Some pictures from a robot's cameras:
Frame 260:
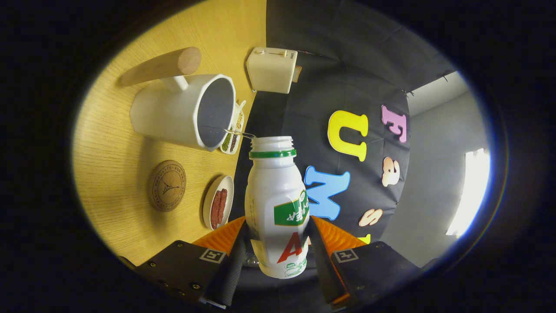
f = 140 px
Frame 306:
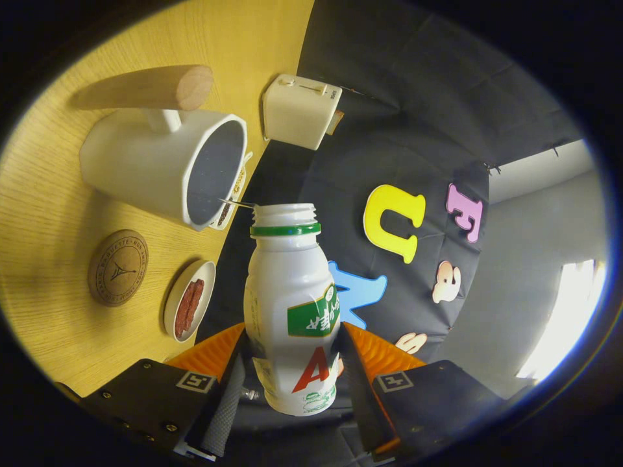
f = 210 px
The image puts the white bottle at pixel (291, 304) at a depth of 0.097 m.
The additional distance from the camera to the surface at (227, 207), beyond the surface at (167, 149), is 0.401 m.
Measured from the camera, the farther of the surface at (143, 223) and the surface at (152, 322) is the surface at (152, 322).
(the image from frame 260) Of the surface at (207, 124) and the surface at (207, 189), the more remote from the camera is the surface at (207, 189).
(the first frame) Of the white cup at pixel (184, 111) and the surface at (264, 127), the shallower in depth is the white cup at pixel (184, 111).
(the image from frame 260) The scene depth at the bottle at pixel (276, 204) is 0.099 m.
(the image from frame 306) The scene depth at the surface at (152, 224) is 0.224 m.
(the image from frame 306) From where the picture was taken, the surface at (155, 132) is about 0.085 m away.
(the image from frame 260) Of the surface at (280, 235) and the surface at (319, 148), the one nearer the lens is the surface at (280, 235).
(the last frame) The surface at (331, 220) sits 0.857 m from the camera.
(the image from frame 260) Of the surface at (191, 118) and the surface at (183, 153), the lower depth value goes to the surface at (191, 118).
